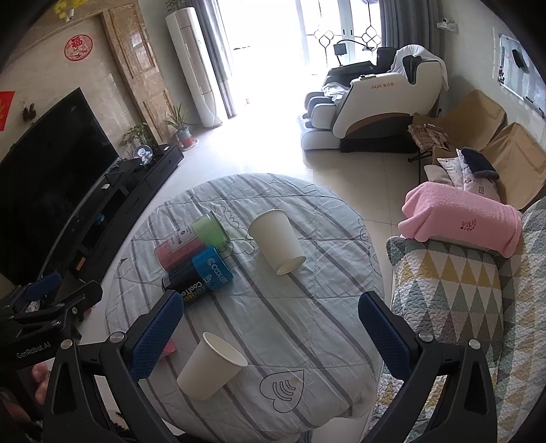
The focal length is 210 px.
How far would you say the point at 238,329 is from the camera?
0.29 metres

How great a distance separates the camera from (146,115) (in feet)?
5.36

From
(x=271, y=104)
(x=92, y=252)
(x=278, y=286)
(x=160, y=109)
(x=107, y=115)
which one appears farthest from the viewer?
(x=271, y=104)

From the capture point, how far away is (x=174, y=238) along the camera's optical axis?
33.9 cm

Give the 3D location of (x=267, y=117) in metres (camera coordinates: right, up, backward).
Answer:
(-0.019, 1.419, -2.292)

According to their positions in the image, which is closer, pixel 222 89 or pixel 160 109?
pixel 160 109

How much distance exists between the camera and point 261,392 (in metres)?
0.23

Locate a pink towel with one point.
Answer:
(461,217)

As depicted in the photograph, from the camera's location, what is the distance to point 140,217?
1578 mm

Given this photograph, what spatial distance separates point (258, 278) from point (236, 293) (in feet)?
0.14

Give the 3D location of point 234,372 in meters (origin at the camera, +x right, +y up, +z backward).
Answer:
(-0.043, -0.175, -0.220)

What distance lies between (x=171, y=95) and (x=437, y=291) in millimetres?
2894

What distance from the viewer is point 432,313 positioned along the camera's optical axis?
1.647ft

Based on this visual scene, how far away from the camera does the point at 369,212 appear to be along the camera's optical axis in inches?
48.54

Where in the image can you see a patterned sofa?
[461, 290]

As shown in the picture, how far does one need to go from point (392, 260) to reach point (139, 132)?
2.28 meters

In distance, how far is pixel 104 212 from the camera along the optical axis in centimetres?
134.6

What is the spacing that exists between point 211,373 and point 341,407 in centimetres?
18.6

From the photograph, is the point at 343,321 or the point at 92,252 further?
the point at 92,252
